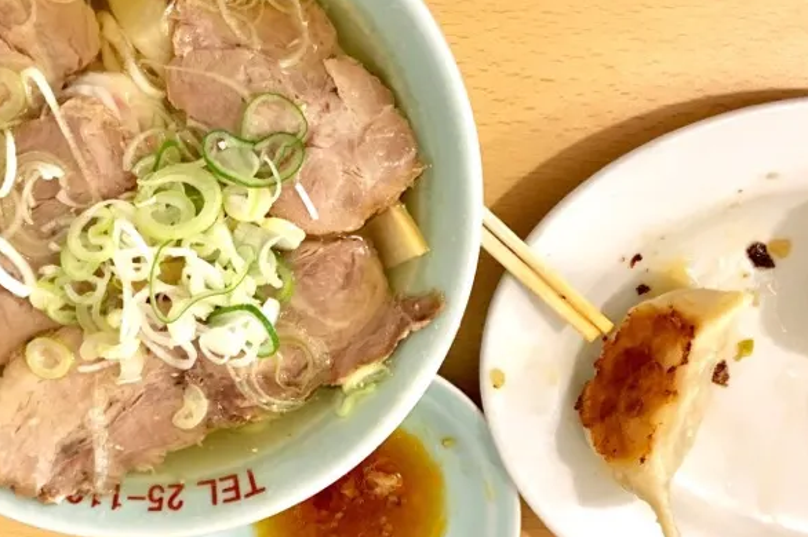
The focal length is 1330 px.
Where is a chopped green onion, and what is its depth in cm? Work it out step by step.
Position in the image: (253, 159)
Edge pixels: (204, 154), (304, 161)
Apparent span = sqrt((304 - 204)^2 + (161 - 154)^2) = 100 px
True span ≈ 3.0 cm
Depth = focal length * true span / apparent span = 1330 * 3.0 / 100 = 39.9 cm
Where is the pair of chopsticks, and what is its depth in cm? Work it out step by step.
Position in the image: (542, 278)
Edge pixels: (484, 225), (606, 335)
Apparent span = sqrt((606 - 484)^2 + (335 - 225)^2) = 164 px
True span ≈ 5.3 cm
Depth = focal length * true span / apparent span = 1330 * 5.3 / 164 = 43.0 cm
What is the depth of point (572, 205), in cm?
42.7
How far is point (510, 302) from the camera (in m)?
0.435
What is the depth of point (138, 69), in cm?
41.6
